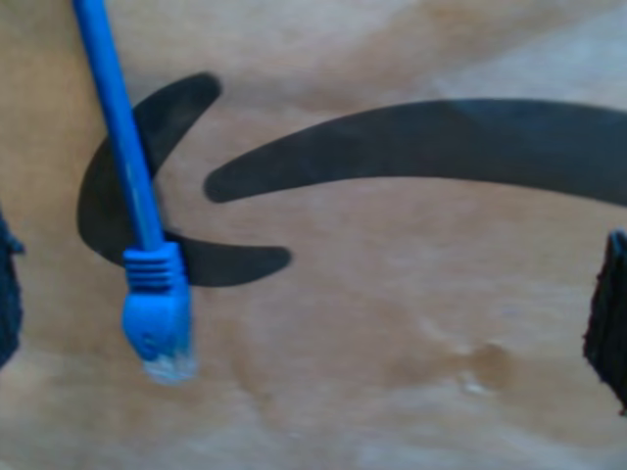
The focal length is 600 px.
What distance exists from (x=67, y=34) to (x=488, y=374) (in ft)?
0.468

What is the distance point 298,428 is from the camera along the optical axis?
17.8 centimetres

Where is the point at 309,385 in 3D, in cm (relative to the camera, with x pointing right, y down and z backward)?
(-0.3, 4.4, -17.4)

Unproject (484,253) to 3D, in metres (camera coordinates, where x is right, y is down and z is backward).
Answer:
(0.044, 0.005, -0.161)

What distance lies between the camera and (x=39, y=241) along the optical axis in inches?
6.33

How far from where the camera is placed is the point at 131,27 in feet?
0.473

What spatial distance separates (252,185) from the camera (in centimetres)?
15.5

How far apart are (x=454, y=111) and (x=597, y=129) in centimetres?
3.6

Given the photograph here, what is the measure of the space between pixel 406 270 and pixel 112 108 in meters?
0.086

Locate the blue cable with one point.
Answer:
[119,128]

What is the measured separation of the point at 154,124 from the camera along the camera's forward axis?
151 mm

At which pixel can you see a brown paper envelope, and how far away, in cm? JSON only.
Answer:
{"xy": [392, 295], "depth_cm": 16.5}

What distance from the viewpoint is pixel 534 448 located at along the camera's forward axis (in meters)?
0.178

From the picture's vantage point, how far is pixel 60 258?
0.532 feet

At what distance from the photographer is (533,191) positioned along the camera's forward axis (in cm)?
15.5

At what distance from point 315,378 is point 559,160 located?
8.9cm
